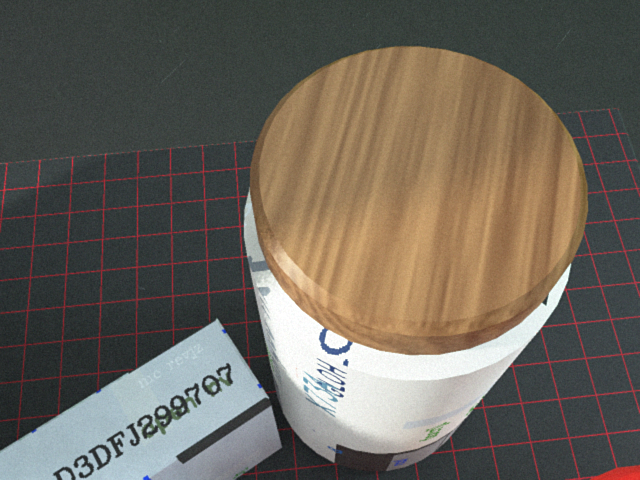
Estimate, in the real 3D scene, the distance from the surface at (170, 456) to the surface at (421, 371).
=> Approximately 78 mm.
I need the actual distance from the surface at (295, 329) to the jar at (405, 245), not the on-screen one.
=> Approximately 30 mm.
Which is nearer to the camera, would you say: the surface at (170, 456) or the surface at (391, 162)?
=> The surface at (391, 162).
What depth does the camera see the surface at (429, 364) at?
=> Approximately 137 mm.
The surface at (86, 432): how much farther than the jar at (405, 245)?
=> Approximately 54 mm.
